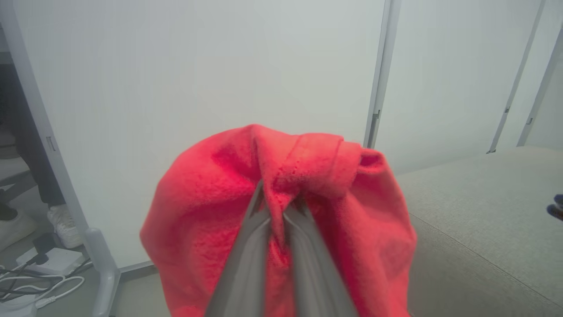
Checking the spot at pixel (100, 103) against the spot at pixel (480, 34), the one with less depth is the spot at pixel (100, 103).
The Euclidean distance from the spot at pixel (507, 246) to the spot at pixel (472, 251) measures 5.8 cm.
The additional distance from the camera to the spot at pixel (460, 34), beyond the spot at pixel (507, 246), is 48.4 cm.
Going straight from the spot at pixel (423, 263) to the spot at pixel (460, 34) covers 97.6 cm.
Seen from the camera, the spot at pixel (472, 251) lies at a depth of 39.3 cm.
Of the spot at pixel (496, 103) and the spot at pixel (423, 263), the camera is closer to the spot at pixel (423, 263).
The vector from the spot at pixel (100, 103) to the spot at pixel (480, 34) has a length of 144.2 cm.
